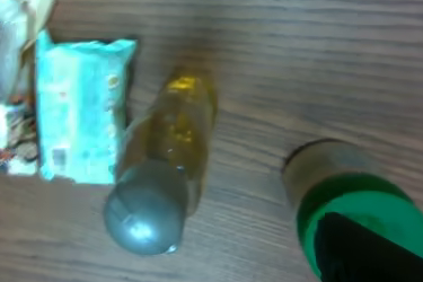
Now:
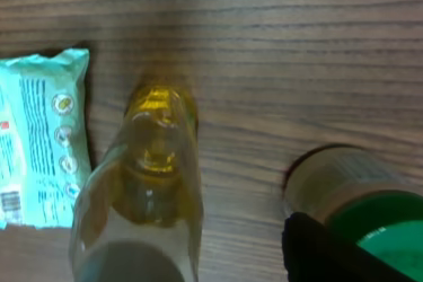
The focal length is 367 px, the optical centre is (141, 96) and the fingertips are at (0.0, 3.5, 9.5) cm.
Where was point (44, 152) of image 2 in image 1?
[91, 119]
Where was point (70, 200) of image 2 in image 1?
[107, 159]
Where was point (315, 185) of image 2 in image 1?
[306, 167]
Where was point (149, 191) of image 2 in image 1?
[170, 142]
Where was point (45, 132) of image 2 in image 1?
[95, 103]
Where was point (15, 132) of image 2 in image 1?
[70, 101]
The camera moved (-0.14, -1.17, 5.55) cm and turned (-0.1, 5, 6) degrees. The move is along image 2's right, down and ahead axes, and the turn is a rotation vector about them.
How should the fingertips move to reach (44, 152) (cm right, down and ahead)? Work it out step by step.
Same point in image 1: (91, 119)
Lens distortion: small
Without the rotation = (91, 119) rotated by (0.1, -5, -6) degrees = (61, 126)
Parallax in y = 126 - 152 = -26 px
Pixels from centre = 126 - 96 = 30 px
Depth = (focal length * move down - pixels from centre * move ahead) / parallax = (367 * (-1.17) - 30 * 5.55) / (-26) = (-429.39 - 166.5) / (-26) = -595.89 / (-26) = 22.9 cm
Right of the camera = (x - centre x) * depth / focal length = (44 - 141) * 22.9 / 367 = -6.1 cm
Down from the camera = (y - centre y) * depth / focal length = (152 - 96) * 22.9 / 367 = 3.5 cm
From the fingertips = (right, down, depth) - fingertips = (-6.1, 3.5, 22.9) - (0.0, 3.5, 9.5) = (-6.1, 0.0, 13.4) cm
Between the fingers? no
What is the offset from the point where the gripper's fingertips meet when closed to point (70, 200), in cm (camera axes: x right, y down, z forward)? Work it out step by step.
Same point in image 1: (107, 159)
Lens distortion: small
Without the rotation = (107, 159) rotated by (0.1, -5, -6) degrees = (81, 164)
Parallax in y = 164 - 200 = -36 px
Pixels from centre = 164 - 96 = 68 px
Depth = (focal length * move down - pixels from centre * move ahead) / parallax = (367 * (-1.17) - 68 * 5.55) / (-36) = (-429.39 - 377.4) / (-36) = -806.79 / (-36) = 22.4 cm
Right of the camera = (x - centre x) * depth / focal length = (70 - 141) * 22.4 / 367 = -4.3 cm
Down from the camera = (y - centre y) * depth / focal length = (200 - 96) * 22.4 / 367 = 6.3 cm
From the fingertips = (right, down, depth) - fingertips = (-4.3, 6.3, 22.4) - (0.0, 3.5, 9.5) = (-4.3, 2.8, 12.9) cm
Between the fingers? no
